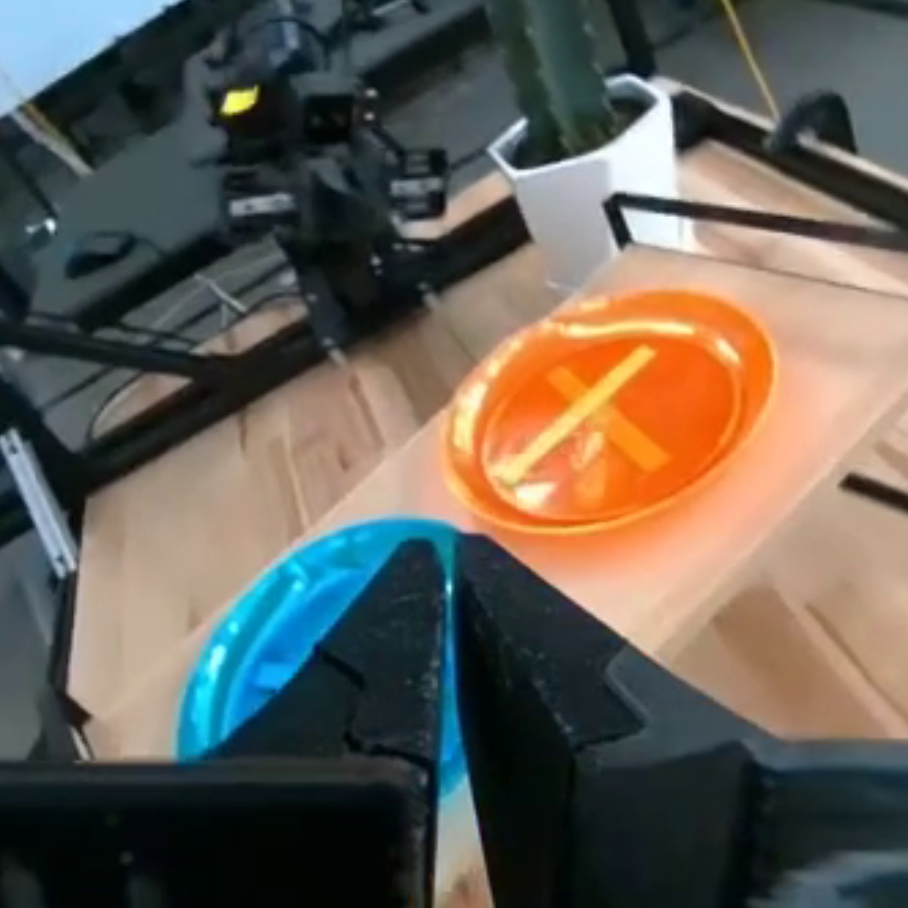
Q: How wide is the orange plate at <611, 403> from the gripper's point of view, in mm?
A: Roughly 159 millimeters
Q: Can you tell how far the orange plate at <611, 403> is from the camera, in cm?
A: Roughly 43 centimeters
